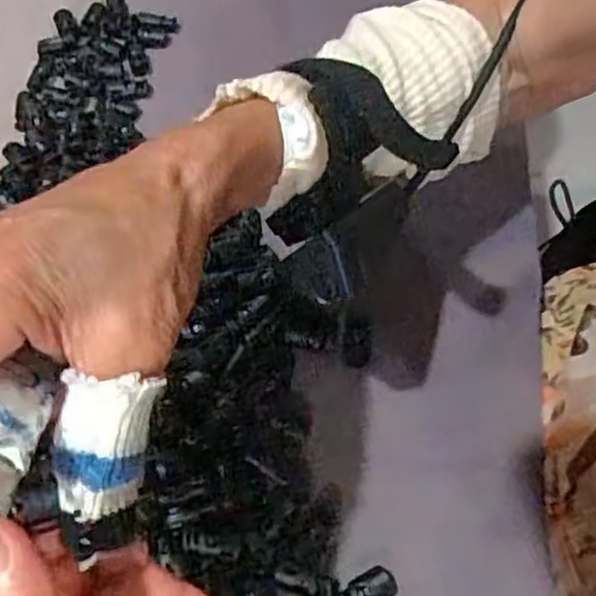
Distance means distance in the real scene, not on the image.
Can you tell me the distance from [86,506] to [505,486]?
0.257 metres

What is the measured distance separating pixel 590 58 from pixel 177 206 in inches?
8.23

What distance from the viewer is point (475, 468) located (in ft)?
1.279

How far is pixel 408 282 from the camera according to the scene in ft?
1.369

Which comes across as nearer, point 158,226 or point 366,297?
point 158,226

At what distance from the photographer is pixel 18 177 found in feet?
1.401

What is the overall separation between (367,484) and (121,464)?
0.214 meters

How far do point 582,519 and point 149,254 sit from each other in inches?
10.12

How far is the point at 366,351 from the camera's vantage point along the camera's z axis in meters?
0.408

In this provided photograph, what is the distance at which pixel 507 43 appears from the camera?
32.0cm

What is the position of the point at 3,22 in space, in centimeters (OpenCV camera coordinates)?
(-21.7, -20.2, 50.8)

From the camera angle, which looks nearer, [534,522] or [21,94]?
[534,522]

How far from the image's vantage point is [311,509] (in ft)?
1.216

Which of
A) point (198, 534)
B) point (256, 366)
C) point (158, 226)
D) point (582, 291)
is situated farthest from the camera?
point (582, 291)

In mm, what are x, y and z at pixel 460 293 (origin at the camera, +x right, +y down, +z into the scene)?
(93, -3, 421)

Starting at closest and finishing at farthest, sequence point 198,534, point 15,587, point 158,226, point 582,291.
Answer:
point 15,587 → point 158,226 → point 198,534 → point 582,291

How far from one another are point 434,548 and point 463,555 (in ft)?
0.047

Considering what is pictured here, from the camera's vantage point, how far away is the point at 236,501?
1.190ft

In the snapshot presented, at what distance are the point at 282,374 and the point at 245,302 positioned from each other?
0.043 m

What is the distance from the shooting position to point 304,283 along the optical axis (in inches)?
15.95

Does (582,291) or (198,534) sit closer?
(198,534)

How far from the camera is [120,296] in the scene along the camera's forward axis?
0.191m

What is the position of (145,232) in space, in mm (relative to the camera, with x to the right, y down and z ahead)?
(-43, -18, 200)
